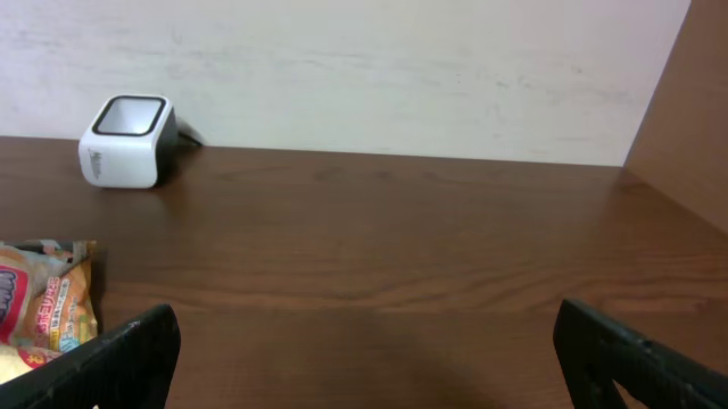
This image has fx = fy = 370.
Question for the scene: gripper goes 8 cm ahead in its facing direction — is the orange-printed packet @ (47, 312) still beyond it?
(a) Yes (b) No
(a)
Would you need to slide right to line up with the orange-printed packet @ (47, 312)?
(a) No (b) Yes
(a)
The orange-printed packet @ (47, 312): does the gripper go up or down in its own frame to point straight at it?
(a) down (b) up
(a)
